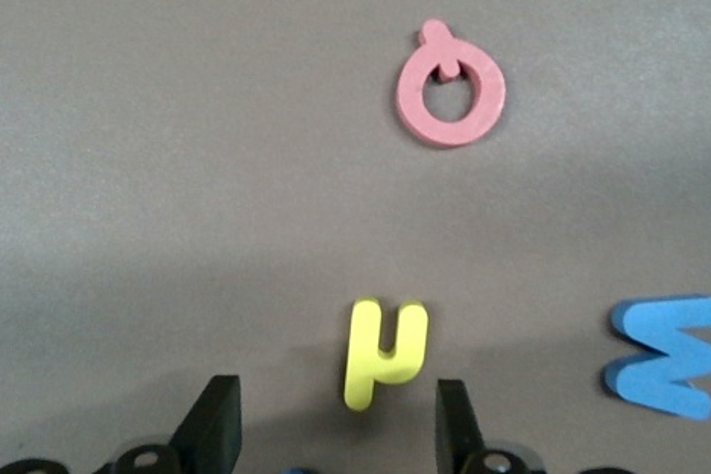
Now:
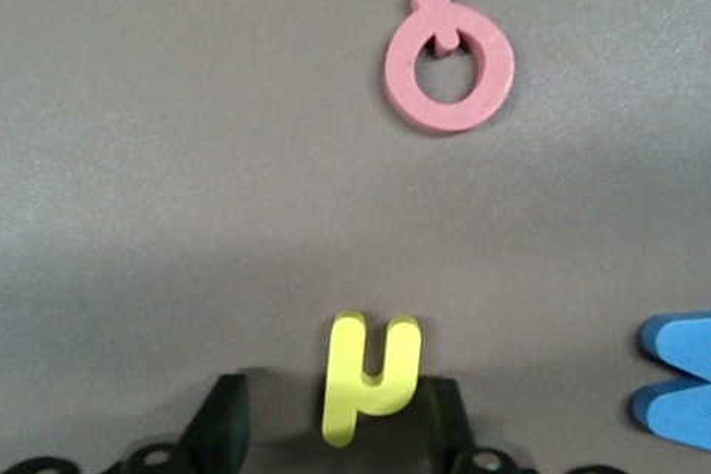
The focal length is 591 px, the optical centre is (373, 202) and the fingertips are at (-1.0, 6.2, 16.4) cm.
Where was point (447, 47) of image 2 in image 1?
[449, 75]
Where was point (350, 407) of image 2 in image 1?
[368, 378]
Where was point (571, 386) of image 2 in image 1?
[554, 360]
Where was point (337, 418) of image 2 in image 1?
[356, 387]
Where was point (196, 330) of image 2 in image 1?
[236, 314]
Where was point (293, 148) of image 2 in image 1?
[319, 158]
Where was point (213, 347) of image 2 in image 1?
[249, 328]
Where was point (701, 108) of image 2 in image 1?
[661, 126]
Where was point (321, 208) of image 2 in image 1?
[342, 210]
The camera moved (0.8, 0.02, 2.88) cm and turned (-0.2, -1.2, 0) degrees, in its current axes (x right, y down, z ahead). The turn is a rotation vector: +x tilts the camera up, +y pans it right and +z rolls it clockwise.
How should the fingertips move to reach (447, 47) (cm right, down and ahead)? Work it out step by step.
In image 1: (449, 75)
Lens distortion: small
Corrected for the turn = (449, 75) rotated by (0.2, 1.2, 0) degrees = (462, 72)
Shift in y = 72 - 47 = 25 px
Pixels from centre = 72 - 202 = -130 px
Depth = (focal length * move down - pixels from centre * move ahead) / shift = (591 * 0.02 - (-130) * 2.88) / 25 = (11.82 - (-374.4)) / 25 = 386.22 / 25 = 15.4 cm
Right of the camera = (x - centre x) * depth / focal length = (447 - 373) * 15.4 / 591 = 1.9 cm
Down from the camera = (y - centre y) * depth / focal length = (47 - 202) * 15.4 / 591 = -4.0 cm
From the fingertips = (right, down, depth) - fingertips = (1.9, -4.0, 15.4) - (-1.0, 6.2, 16.4) = (2.9, -10.2, -1.0) cm
Would the fingertips close on that exact spot? no
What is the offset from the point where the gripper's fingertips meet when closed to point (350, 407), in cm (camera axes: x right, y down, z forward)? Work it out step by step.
In image 1: (368, 378)
Lens distortion: small
Corrected for the turn = (368, 378) rotated by (0.2, 1.2, 0) degrees = (380, 376)
Shift in y = 376 - 407 = -31 px
Pixels from centre = 376 - 202 = 174 px
Depth = (focal length * move down - pixels from centre * move ahead) / shift = (591 * 0.02 - 174 * 2.88) / (-31) = (11.82 - 501.12) / (-31) = -489.3 / (-31) = 15.8 cm
Right of the camera = (x - centre x) * depth / focal length = (350 - 373) * 15.8 / 591 = -0.6 cm
Down from the camera = (y - centre y) * depth / focal length = (407 - 202) * 15.8 / 591 = 5.5 cm
From the fingertips = (right, down, depth) - fingertips = (-0.6, 5.5, 15.8) - (-1.0, 6.2, 16.4) = (0.4, -0.7, -0.6) cm
Would the fingertips close on that exact spot? yes
